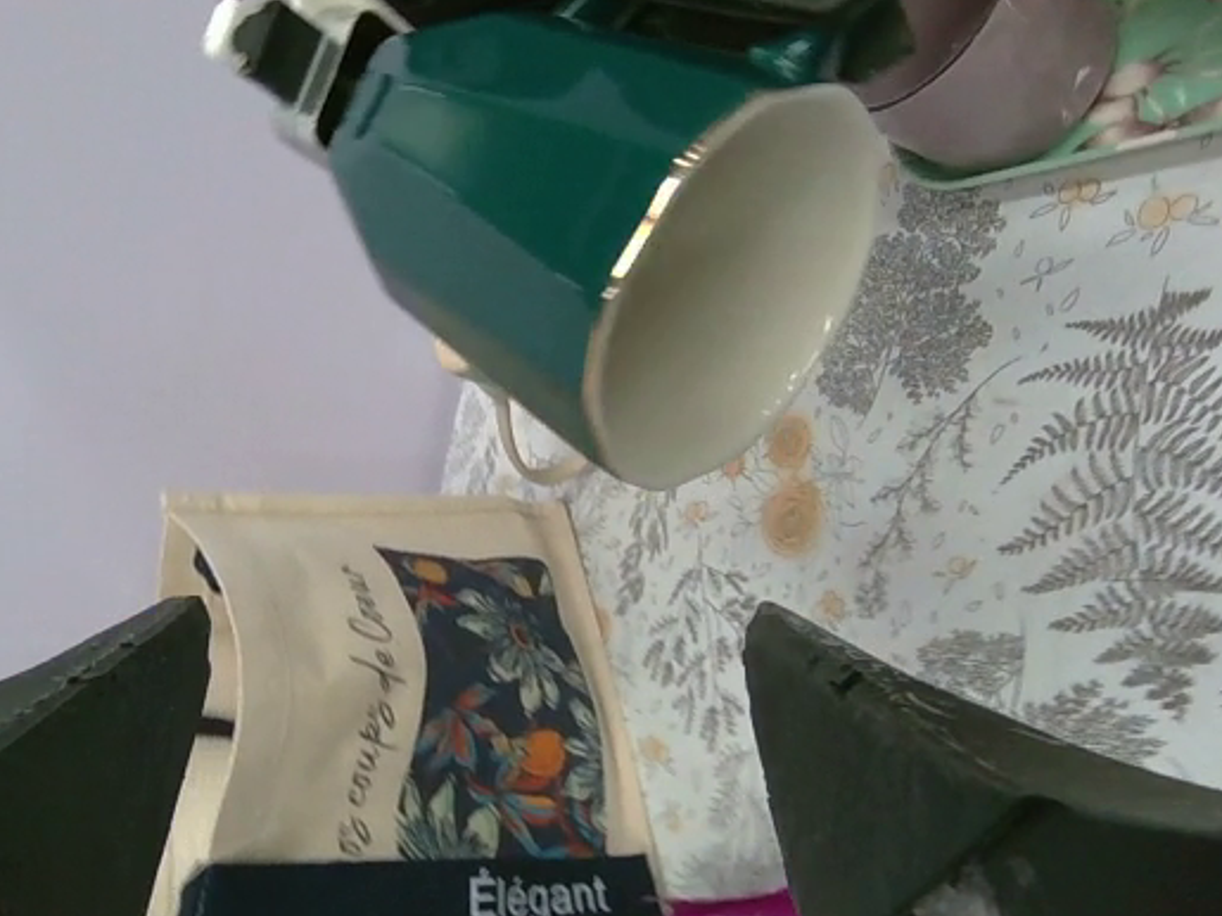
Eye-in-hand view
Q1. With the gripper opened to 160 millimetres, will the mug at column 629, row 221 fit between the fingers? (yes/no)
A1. Yes

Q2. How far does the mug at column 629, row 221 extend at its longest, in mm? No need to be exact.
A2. 114 millimetres

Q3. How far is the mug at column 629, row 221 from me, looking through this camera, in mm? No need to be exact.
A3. 151 millimetres

